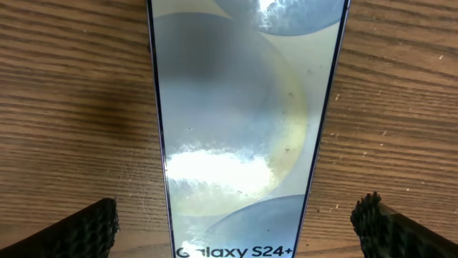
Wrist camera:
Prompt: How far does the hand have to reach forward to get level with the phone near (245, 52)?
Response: 2.9 cm

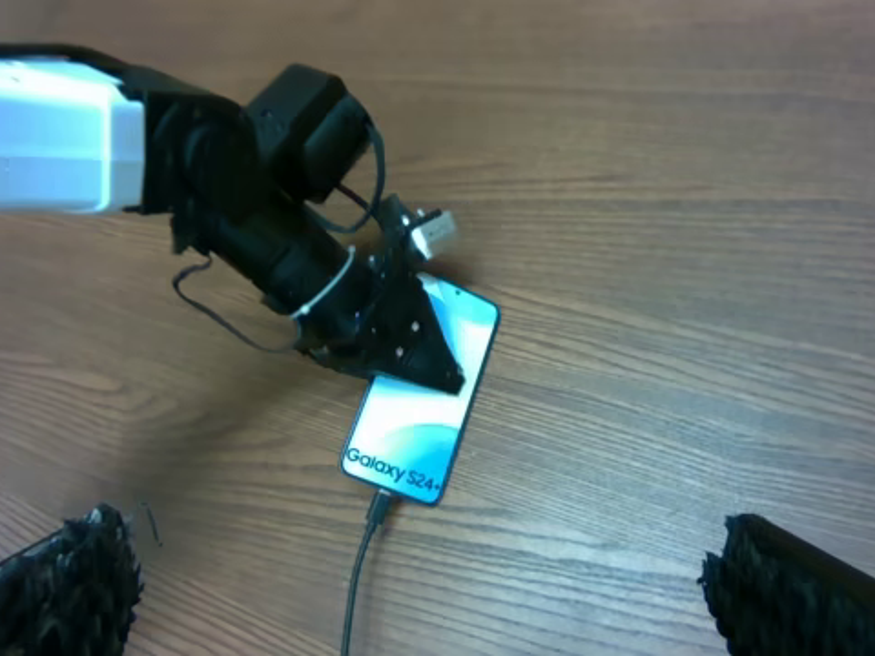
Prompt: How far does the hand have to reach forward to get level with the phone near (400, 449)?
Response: 28.2 cm

